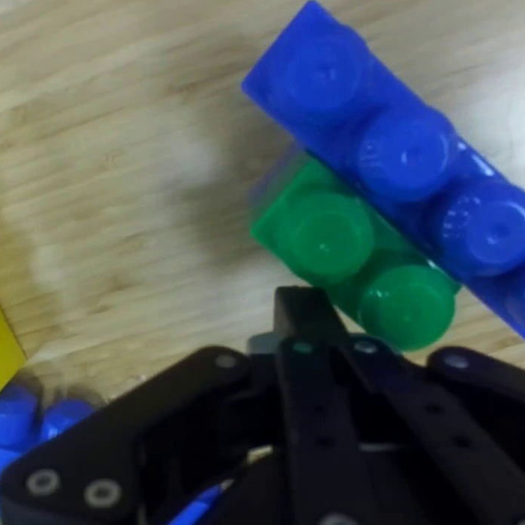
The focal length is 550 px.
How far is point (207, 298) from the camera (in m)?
0.260
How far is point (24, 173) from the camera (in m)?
0.249
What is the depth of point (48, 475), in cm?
8.6
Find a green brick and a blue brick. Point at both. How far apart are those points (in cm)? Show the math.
Green brick: at (317, 226), depth ≈ 15.9 cm
Blue brick: at (321, 84), depth ≈ 15.0 cm
Gap in the image plane ≈ 3.8 cm
Depth gap = 15.9 − 15.0 = 0.9 cm
Total distance = √(gap in the image plane² + depth gap²) = √(3.8² + 0.9²) = 3.9 cm
